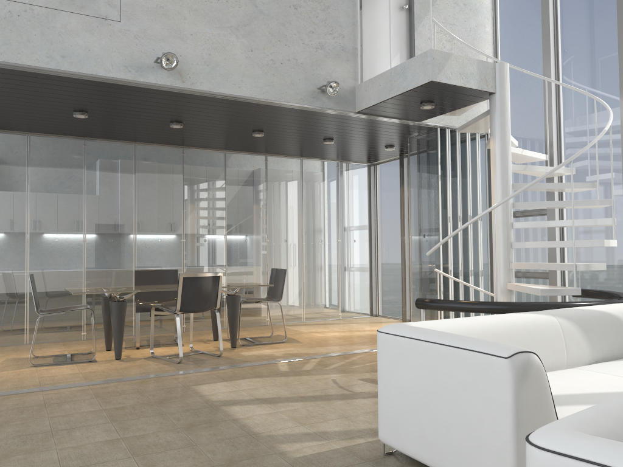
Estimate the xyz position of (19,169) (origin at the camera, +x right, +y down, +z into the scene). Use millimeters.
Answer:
(-3718, -810, 6876)

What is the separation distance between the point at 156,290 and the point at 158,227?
2004 mm

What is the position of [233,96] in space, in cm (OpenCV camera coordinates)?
(-77, -137, 537)

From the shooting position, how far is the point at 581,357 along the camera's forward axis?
3433mm

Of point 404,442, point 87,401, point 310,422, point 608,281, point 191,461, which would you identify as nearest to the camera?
point 404,442

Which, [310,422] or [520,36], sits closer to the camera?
[310,422]

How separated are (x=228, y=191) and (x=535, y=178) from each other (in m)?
4.33

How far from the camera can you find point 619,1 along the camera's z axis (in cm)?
566

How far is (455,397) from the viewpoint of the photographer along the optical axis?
240 cm

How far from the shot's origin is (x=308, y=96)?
19.0 feet

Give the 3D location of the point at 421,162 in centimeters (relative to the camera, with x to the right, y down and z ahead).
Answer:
(144, -94, 706)

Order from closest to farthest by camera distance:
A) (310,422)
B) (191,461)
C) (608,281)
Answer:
(191,461)
(310,422)
(608,281)

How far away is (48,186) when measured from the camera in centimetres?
702

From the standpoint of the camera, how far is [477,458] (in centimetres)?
229

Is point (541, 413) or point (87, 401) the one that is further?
point (87, 401)

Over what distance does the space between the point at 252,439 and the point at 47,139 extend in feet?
18.0

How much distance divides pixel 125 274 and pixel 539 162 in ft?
18.4

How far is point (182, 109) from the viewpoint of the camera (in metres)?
5.86

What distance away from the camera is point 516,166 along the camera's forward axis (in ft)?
18.1

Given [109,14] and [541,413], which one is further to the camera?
[109,14]

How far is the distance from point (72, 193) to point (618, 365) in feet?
21.2

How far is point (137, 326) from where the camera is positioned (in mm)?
6385

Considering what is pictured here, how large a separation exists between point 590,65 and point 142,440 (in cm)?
591
